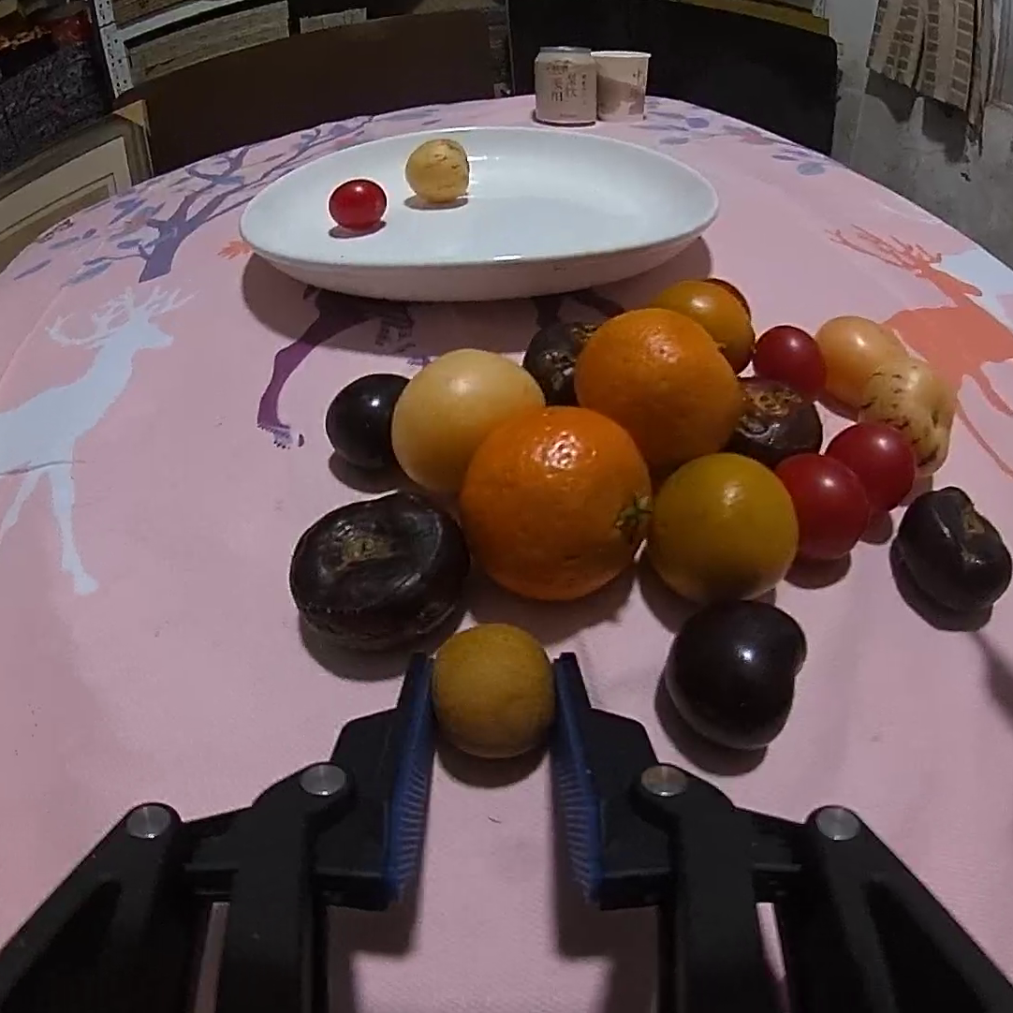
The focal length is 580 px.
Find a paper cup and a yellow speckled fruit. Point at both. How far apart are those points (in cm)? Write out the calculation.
Paper cup: at (621, 67), depth ≈ 45.1 cm
Yellow speckled fruit: at (491, 676), depth ≈ 10.7 cm
Gap across the image ≈ 53.5 cm
Depth gap = 45.1 - 10.7 = 34.4 cm
Total distance = sqrt(gap across the image^2 + depth gap^2) = sqrt(53.5^2 + 34.4^2) = 63.6 cm
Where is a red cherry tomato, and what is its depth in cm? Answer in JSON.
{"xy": [871, 448], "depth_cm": 14.0}
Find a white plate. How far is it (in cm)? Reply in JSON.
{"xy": [558, 212], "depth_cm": 29.3}
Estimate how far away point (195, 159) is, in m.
1.01
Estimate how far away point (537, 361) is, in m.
0.18
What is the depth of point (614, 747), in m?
0.09
